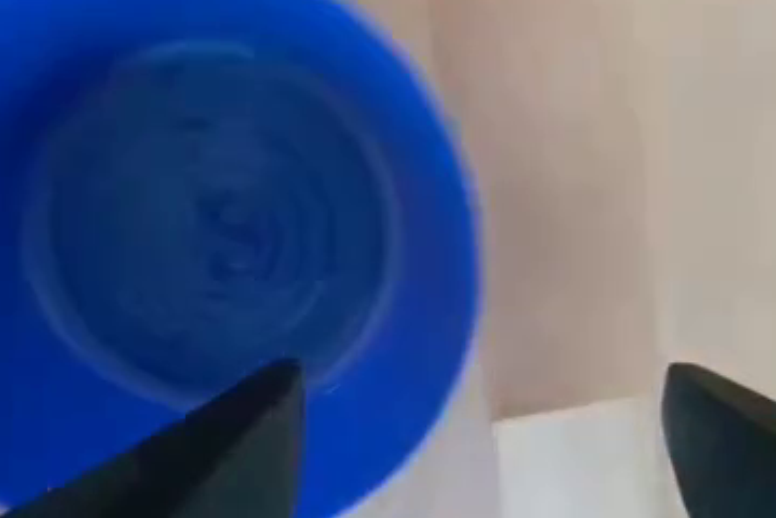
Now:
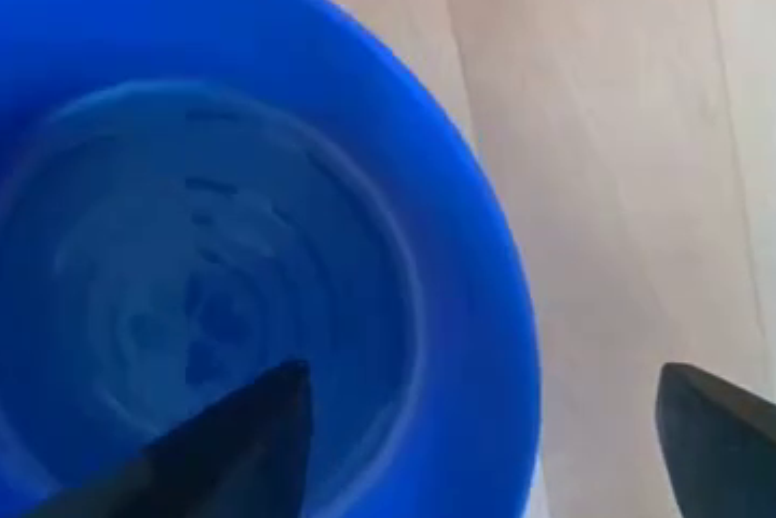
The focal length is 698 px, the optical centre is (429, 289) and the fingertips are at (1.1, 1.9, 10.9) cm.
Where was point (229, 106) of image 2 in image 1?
[251, 64]
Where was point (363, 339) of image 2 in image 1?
[349, 249]
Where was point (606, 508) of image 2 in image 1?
[530, 379]
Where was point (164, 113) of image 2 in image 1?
[198, 68]
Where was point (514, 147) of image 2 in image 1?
[470, 99]
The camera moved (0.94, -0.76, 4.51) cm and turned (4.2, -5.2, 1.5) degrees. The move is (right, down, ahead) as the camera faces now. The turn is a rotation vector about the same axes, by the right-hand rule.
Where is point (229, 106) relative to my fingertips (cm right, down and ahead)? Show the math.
Same point in image 1: (251, 64)
Lens distortion: small
Without the rotation = (251, 64) rotated by (-4.2, 5.2, -1.5) degrees = (315, 127)
Disparity in x = 315 − 229 = 86 px
Pixels from centre = 315 − 429 = -114 px
Depth = (focal length × move right − pixels from centre × move ahead) / disparity = (698 × 0.94 − (-114) × 4.51) / 86 = (656.12 − (-514.14)) / 86 = 1170.26 / 86 = 13.6 cm
Right of the camera = (x − centre x) × depth / focal length = (229 − 429) × 13.6 / 698 = -3.9 cm
Down from the camera = (y − centre y) × depth / focal length = (106 − 289) × 13.6 / 698 = -3.6 cm
From the fingertips = (right, down, depth) − fingertips = (-3.9, -3.6, 13.6) − (1.1, 1.9, 10.9) = (-5.0, -5.5, 2.7) cm
Between the fingers? no
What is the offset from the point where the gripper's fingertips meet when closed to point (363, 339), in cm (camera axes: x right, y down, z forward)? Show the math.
Same point in image 1: (349, 249)
Lens distortion: small
Without the rotation = (349, 249) rotated by (-4.2, 5.2, -1.5) degrees = (412, 302)
Disparity in x = 412 − 363 = 49 px
Pixels from centre = 412 − 429 = -17 px
Depth = (focal length × move right − pixels from centre × move ahead) / disparity = (698 × 0.94 − (-17) × 4.51) / 49 = (656.12 − (-76.67)) / 49 = 732.79 / 49 = 15.0 cm
Right of the camera = (x − centre x) × depth / focal length = (363 − 429) × 15.0 / 698 = -1.4 cm
Down from the camera = (y − centre y) × depth / focal length = (339 − 289) × 15.0 / 698 = 1.1 cm
From the fingertips = (right, down, depth) − fingertips = (-1.4, 1.1, 15.0) − (1.1, 1.9, 10.9) = (-2.5, -0.8, 4.1) cm
Between the fingers? no
